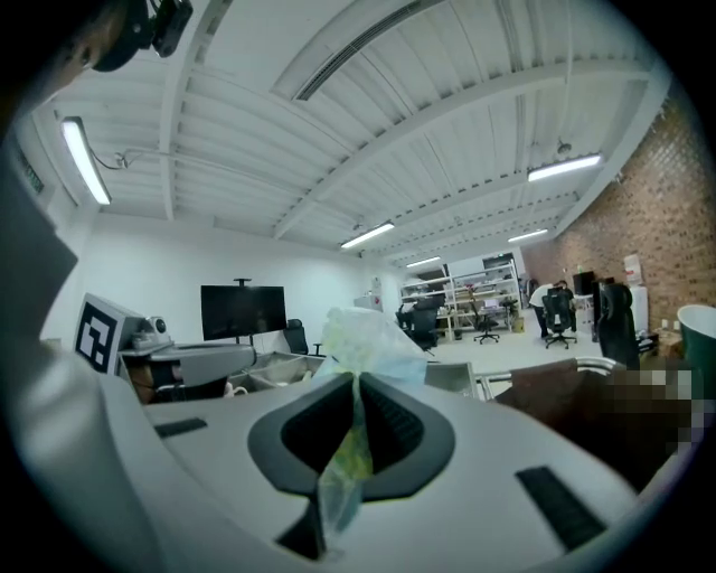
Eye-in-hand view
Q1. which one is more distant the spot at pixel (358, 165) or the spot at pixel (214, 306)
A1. The spot at pixel (214, 306) is further.

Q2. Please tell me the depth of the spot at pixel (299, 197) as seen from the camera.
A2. I'd say 2.23 m.

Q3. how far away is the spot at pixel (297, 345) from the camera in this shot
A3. The depth is 2.92 m.

